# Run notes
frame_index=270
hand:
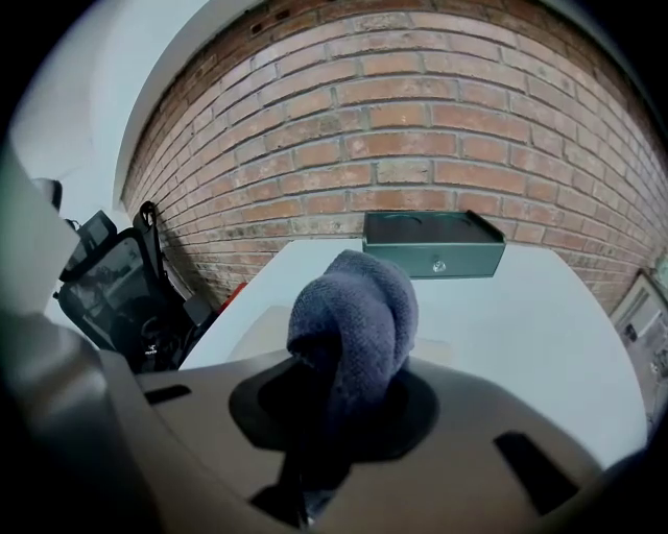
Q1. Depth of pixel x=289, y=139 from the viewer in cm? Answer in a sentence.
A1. Pixel x=289, y=139 has a depth from the camera of 30.5 centimetres.

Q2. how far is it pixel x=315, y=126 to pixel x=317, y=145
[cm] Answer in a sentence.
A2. Going straight from pixel x=315, y=126 to pixel x=317, y=145 covers 4.3 centimetres.

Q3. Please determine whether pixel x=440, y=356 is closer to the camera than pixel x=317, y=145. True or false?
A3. True.

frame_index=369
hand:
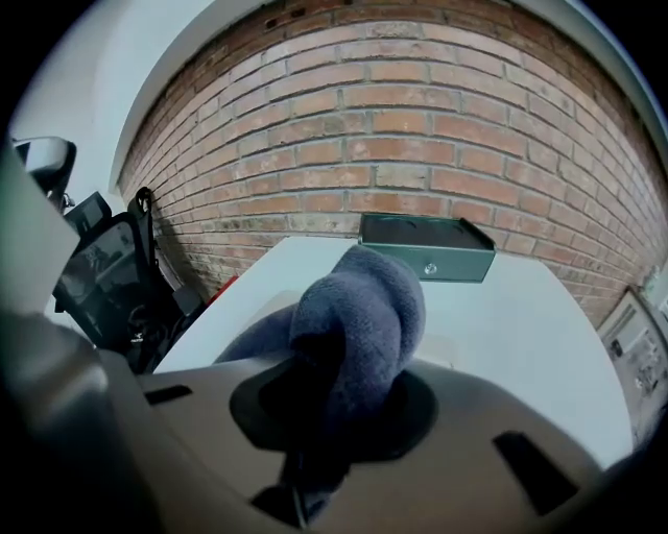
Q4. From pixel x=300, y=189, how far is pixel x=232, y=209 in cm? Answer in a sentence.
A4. The distance from pixel x=300, y=189 to pixel x=232, y=209 is 29.0 centimetres.

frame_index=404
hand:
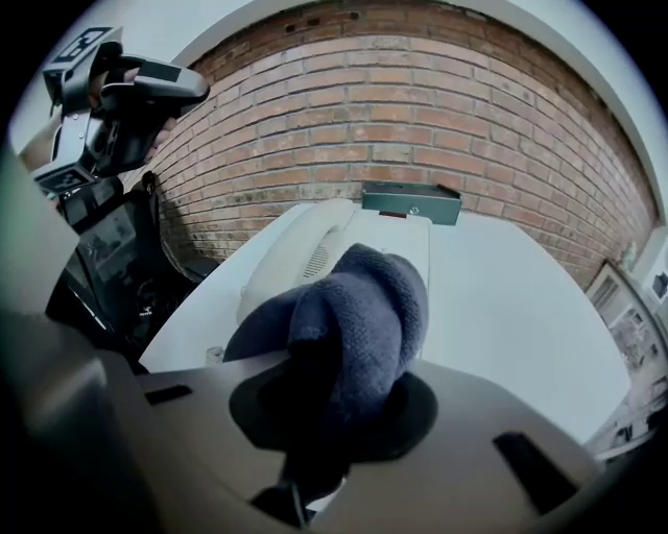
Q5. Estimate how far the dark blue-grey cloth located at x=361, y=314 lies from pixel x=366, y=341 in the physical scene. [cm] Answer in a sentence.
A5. The estimated distance from the dark blue-grey cloth located at x=361, y=314 to pixel x=366, y=341 is 1.1 centimetres.

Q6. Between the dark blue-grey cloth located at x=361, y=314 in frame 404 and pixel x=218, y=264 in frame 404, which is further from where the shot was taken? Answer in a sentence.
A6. Of pixel x=218, y=264 in frame 404 and the dark blue-grey cloth located at x=361, y=314 in frame 404, the camera is farther from pixel x=218, y=264 in frame 404.

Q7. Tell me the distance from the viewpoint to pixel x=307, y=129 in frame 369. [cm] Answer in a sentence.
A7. The depth of pixel x=307, y=129 in frame 369 is 29.3 centimetres.

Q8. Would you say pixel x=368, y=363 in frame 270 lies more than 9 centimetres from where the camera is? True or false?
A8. False.

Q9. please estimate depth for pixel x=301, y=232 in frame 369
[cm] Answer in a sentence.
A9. The distance between the lens and pixel x=301, y=232 in frame 369 is 45.9 centimetres.

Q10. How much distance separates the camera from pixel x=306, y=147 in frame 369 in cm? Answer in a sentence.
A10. The depth of pixel x=306, y=147 in frame 369 is 31.7 centimetres.

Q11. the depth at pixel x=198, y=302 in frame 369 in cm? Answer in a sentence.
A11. From where the picture was taken, pixel x=198, y=302 in frame 369 is about 40.7 centimetres away.

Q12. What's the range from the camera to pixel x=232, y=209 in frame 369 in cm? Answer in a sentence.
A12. The camera depth at pixel x=232, y=209 in frame 369 is 48.2 centimetres.

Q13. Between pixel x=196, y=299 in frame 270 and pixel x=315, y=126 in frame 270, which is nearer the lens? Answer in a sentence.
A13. Of pixel x=315, y=126 in frame 270 and pixel x=196, y=299 in frame 270, the one in front from the camera's view is pixel x=315, y=126 in frame 270.

